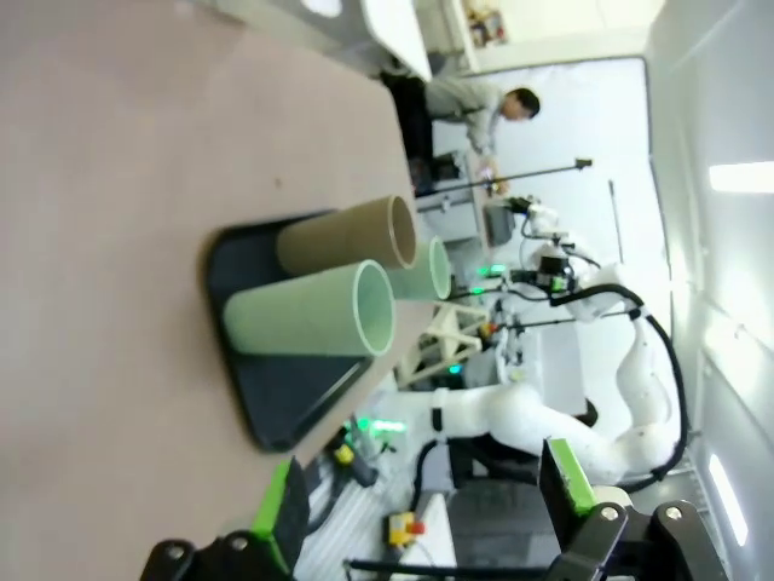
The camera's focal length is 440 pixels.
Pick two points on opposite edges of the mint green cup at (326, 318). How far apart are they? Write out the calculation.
True size ≈ 15.3 cm
Opposite edges: (231, 342), (393, 302)
Apparent size = √((393 - 231)² + (342 - 302)²) = 167 px
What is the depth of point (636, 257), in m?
3.264
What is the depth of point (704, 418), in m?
3.042
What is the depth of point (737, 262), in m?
2.340
